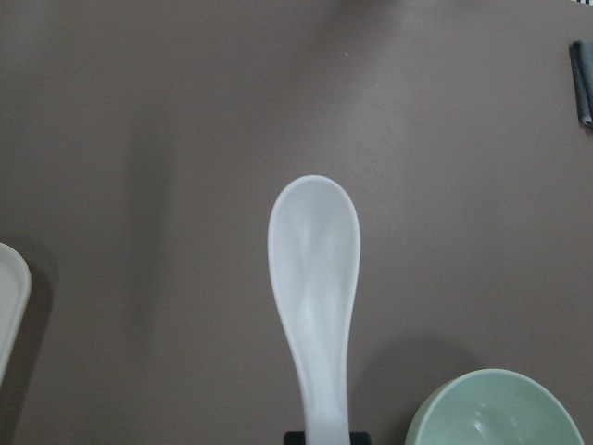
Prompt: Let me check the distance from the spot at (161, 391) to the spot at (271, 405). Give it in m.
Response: 0.080

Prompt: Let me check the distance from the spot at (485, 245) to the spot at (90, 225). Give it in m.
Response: 0.343

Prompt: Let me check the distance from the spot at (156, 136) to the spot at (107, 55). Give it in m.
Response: 0.092

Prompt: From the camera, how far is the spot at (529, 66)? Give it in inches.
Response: 19.2

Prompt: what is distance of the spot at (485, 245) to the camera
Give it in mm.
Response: 401

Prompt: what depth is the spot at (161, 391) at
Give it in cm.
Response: 30.7

